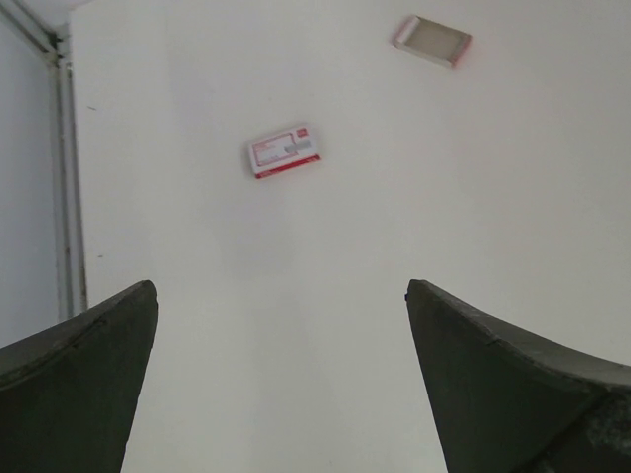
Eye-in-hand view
[request] I'm wondering how far the spot at pixel <534, 400> is from the spot at pixel <33, 444>. (Unit: millimeters) Format: JSON
[reply] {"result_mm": 89}
[request] Tell me the distance from the viewpoint to the spot at pixel <33, 444>. (Unit: millimeters) Format: JSON
[reply] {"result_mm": 73}
[request] Distance of the spot at pixel <65, 123> from the lens in millimeters? Format: JSON
[reply] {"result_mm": 522}
[request] Next: the spot at pixel <488, 101> or the spot at pixel <44, 162>, which is closer to the camera? Format: JSON
[reply] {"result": "spot at pixel <488, 101>"}
[request] What's the depth of the spot at pixel <534, 400> in this frame in millimeters? Format: JSON
[reply] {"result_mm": 76}
